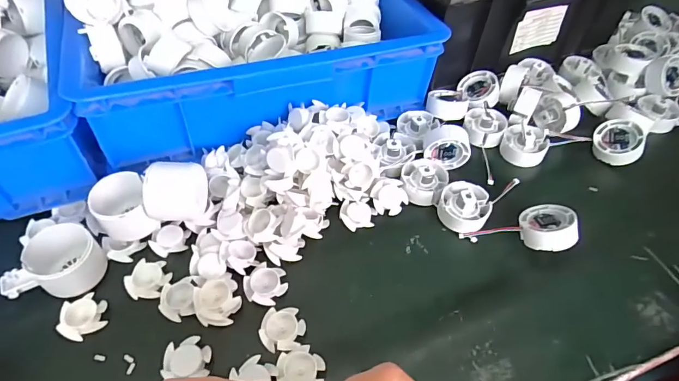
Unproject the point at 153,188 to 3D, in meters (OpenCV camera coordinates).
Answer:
(-0.179, -0.002, 0.407)

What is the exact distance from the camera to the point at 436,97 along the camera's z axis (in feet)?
1.845

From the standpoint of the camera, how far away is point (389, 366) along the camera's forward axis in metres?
0.199

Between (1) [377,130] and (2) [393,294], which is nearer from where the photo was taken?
(2) [393,294]

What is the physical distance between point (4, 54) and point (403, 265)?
56.6 cm

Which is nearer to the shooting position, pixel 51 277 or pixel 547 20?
pixel 51 277

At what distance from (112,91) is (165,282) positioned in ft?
0.625

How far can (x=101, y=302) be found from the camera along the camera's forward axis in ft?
1.314

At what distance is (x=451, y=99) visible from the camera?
1.827 feet

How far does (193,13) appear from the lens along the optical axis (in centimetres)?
49.8

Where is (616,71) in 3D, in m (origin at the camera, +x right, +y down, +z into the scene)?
(0.401, -0.173, 0.613)

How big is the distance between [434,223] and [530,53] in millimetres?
334

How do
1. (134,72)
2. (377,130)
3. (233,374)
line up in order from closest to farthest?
(233,374)
(134,72)
(377,130)

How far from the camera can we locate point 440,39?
0.499 m

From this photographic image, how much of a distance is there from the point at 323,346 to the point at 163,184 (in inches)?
8.47

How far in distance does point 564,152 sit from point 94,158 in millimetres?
593

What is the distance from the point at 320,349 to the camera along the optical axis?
0.375 meters

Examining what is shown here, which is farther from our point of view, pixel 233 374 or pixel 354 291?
pixel 354 291

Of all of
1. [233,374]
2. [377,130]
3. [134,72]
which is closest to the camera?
[233,374]

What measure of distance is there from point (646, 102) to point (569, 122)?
131 millimetres

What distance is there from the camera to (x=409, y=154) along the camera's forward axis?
51.4cm

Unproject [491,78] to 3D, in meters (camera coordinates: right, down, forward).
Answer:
(0.205, -0.151, 0.572)

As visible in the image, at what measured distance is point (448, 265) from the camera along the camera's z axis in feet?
1.459
